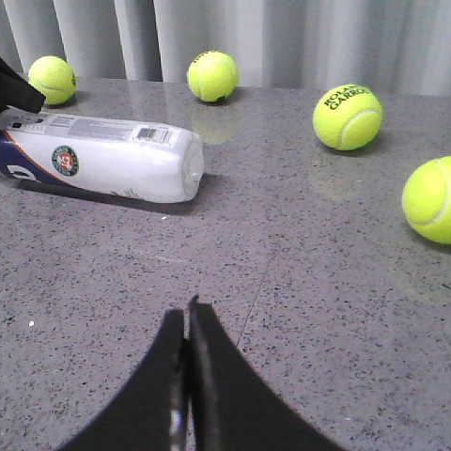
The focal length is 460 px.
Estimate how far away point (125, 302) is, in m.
0.329
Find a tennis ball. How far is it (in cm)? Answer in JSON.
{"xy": [443, 192], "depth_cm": 31.9}
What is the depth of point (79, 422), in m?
0.257
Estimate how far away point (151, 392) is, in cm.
7.7
